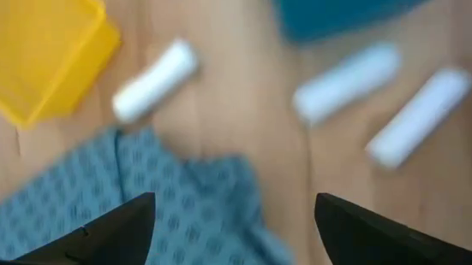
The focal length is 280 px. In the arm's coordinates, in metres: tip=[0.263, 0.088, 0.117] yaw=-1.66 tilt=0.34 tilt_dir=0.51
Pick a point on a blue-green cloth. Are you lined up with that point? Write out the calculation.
Blue-green cloth: at (218, 264)
Spot straight below the gripper: (256, 167)
Offset right in the image ≈ -0.027 m
Offset up in the image ≈ -0.073 m
Image right, in the arm's axes = (cos(yaw), sin(yaw)) = (cos(-1.66), sin(-1.66)) = (-0.089, -0.996)
Image up, in the arm's axes = (-sin(yaw), cos(yaw)) = (0.996, -0.089)
Move = offset right · image right + offset up · image up = -0.027 · (-0.089, -0.996) + (-0.073) · (0.996, -0.089) = (-0.070, 0.033) m
Target = tip + move = (0.263, 0.088) + (-0.070, 0.033) = (0.193, 0.121) m
Distance to move = √((-0.070)² + 0.033²) = 0.077 m
Lined up (within 0.02 m)? 0.077 ≥ 0.02, so no
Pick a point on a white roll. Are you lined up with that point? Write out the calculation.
White roll: at (439, 97)
Spot straight below the gripper: (256, 167)
Offset right in the image ≈ 0.127 m
Offset up in the image ≈ 0.054 m
Image right, in the arm's axes = (cos(yaw), sin(yaw)) = (cos(-1.66), sin(-1.66)) = (-0.089, -0.996)
Image up, in the arm's axes = (-sin(yaw), cos(yaw)) = (0.996, -0.089)
Move = offset right · image right + offset up · image up = 0.127 · (-0.089, -0.996) + 0.054 · (0.996, -0.089) = (0.042, -0.131) m
Target = tip + move = (0.263, 0.088) + (0.042, -0.131) = (0.305, -0.043) m
Distance to move = √(0.042² + (-0.131)²) = 0.138 m
Lined up (within 0.02 m)? 0.138 ≥ 0.02, so no
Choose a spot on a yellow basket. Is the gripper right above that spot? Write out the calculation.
Yellow basket: at (28, 50)
Spot straight below the gripper: (256, 167)
Offset right in the image ≈ -0.213 m
Offset up in the image ≈ 0.107 m
Image right, in the arm's axes = (cos(yaw), sin(yaw)) = (cos(-1.66), sin(-1.66)) = (-0.089, -0.996)
Image up, in the arm's axes = (-sin(yaw), cos(yaw)) = (0.996, -0.089)
Move = offset right · image right + offset up · image up = -0.213 · (-0.089, -0.996) + 0.107 · (0.996, -0.089) = (0.126, 0.203) m
Target = tip + move = (0.263, 0.088) + (0.126, 0.203) = (0.389, 0.291) m
Distance to move = √(0.126² + 0.203²) = 0.239 m
Lined up (within 0.02 m)? 0.239 ≥ 0.02, so no
